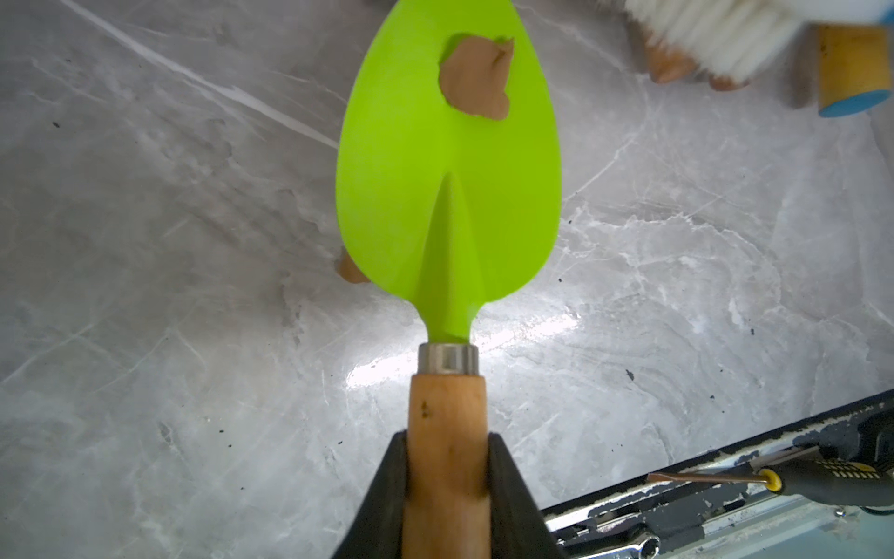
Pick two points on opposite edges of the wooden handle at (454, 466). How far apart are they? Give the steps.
Physical size: about 1.9 cm
Edge pixels: (408, 466), (486, 466)
Size in the image = 486 - 408 = 78 px
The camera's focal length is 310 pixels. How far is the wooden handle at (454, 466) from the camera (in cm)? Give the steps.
Distance = focal length * physical size / size in the image = 310 * 1.9 / 78 = 7.6 cm
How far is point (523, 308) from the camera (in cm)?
18.9
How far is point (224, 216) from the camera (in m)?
0.154
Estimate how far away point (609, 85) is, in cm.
17.7
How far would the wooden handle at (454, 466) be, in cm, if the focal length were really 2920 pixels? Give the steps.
Distance = focal length * physical size / size in the image = 2920 * 1.9 / 78 = 71.1 cm
